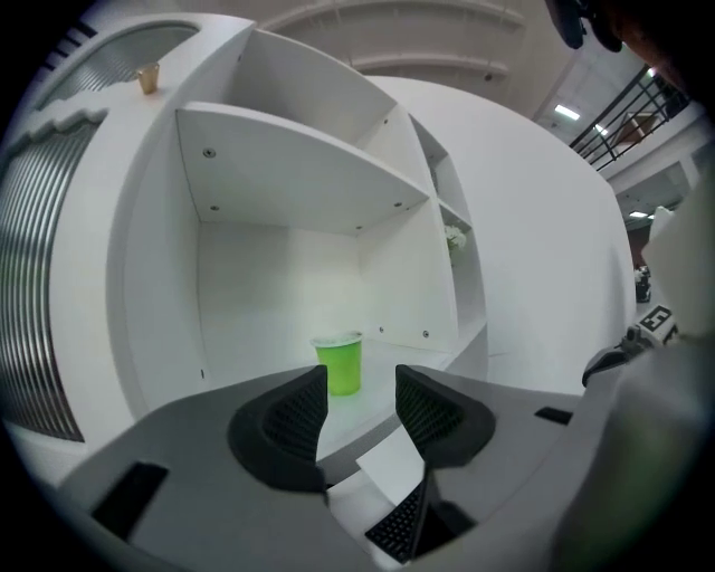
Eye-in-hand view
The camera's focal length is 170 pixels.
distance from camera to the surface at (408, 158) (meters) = 0.327
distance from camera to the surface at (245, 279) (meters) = 0.298
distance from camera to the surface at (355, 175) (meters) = 0.223
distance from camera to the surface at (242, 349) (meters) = 0.280
